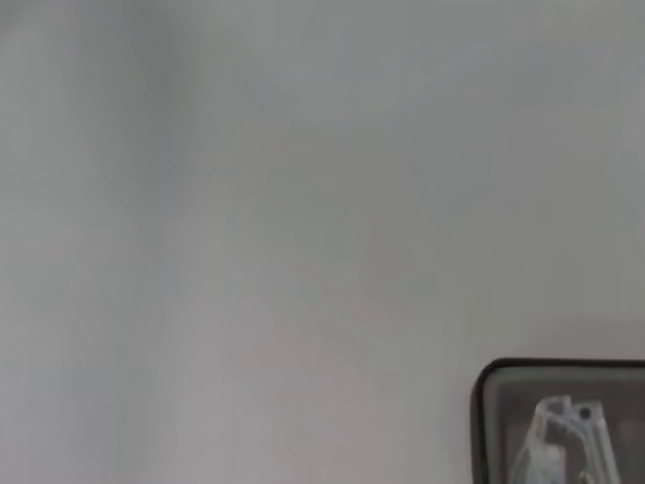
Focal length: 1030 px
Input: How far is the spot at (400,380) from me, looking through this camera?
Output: 270 mm.
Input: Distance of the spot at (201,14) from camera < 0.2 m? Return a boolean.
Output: False
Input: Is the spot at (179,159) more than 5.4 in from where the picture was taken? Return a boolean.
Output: True
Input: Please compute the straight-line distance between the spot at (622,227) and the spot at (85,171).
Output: 150 mm.
